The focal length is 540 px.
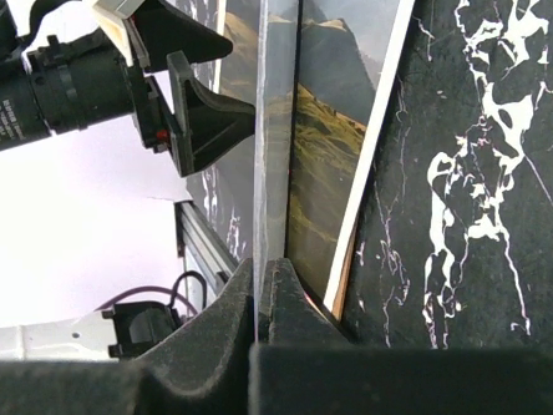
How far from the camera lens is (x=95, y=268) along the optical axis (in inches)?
34.18

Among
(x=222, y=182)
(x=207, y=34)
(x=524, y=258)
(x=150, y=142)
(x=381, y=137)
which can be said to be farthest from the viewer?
(x=222, y=182)

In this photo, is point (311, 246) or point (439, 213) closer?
point (439, 213)

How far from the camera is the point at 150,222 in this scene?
87.5 cm

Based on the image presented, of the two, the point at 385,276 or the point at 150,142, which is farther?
the point at 150,142

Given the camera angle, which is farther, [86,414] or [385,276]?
[385,276]

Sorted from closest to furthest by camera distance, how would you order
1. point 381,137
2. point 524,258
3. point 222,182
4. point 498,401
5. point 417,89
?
point 498,401 < point 524,258 < point 417,89 < point 381,137 < point 222,182

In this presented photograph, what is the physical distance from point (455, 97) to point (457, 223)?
0.058 meters

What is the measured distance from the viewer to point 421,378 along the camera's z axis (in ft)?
0.107

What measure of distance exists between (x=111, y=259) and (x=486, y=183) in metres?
0.739

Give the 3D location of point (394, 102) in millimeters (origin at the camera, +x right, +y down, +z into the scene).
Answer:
(63, -56, 288)

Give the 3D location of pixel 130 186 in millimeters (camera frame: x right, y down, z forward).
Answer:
(-226, -33, 843)

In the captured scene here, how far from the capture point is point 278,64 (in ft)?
1.253

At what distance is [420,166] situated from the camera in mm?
273

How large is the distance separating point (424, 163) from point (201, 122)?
0.167 meters

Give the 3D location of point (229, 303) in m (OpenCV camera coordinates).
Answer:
(-0.009, 0.019, 0.105)

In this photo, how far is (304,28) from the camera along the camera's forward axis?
1.200 ft

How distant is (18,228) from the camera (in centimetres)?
80.3

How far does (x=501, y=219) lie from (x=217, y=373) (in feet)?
0.619

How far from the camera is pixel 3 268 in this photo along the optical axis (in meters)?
0.815

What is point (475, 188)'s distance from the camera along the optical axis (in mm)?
238

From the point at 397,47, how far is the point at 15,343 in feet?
1.455

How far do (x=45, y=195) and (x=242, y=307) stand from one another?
0.773m
